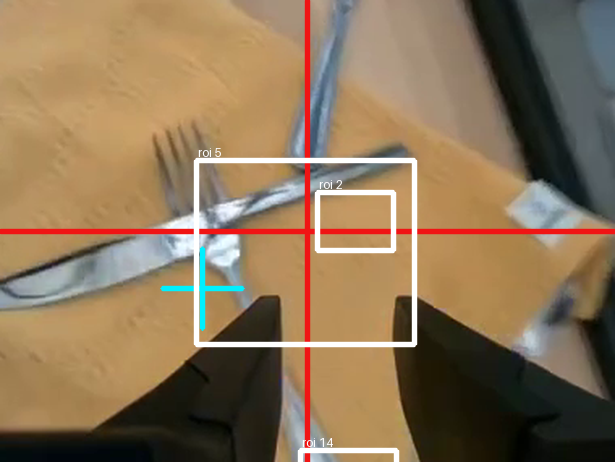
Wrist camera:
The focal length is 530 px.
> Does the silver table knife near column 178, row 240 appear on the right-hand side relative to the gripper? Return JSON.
{"estimate": false}
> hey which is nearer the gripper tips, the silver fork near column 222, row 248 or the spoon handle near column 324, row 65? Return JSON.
{"estimate": "silver fork"}
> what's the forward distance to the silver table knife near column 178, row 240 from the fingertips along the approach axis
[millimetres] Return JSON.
{"estimate_mm": 140}
